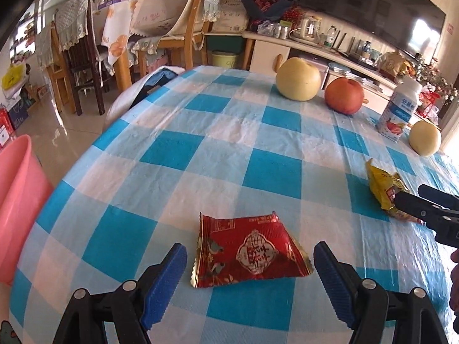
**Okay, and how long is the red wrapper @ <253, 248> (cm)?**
About 7.0 cm.

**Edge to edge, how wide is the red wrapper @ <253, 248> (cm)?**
About 4.0 cm.

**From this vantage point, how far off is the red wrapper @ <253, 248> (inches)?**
About 4.5 in.

